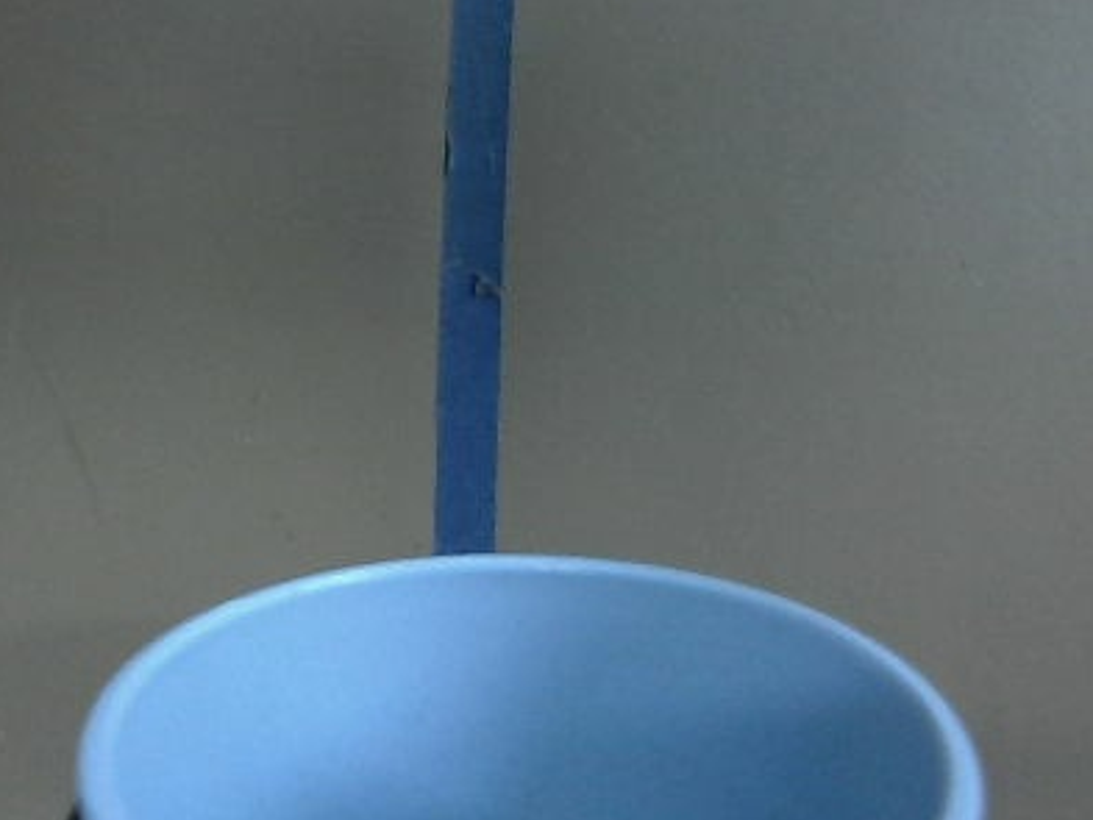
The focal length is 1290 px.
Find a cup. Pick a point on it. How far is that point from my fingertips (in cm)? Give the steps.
Where the fingertips would meet: pixel (488, 799), depth ≈ 16.0 cm
Cup: pixel (493, 774), depth ≈ 14.4 cm
Ahead = object depth - fingertip depth = 14.4 - 16.0 = -1.6 cm
Right of the fingertips ≈ -0.1 cm
Down from the fingertips ≈ -0.9 cm
Distance = √(ahead² + right² + down²) = √((-1.6)² + (-0.1)² + (-0.9)²) = 1.8 cm
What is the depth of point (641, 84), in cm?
20.9
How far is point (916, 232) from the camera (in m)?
0.212
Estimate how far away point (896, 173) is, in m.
0.212
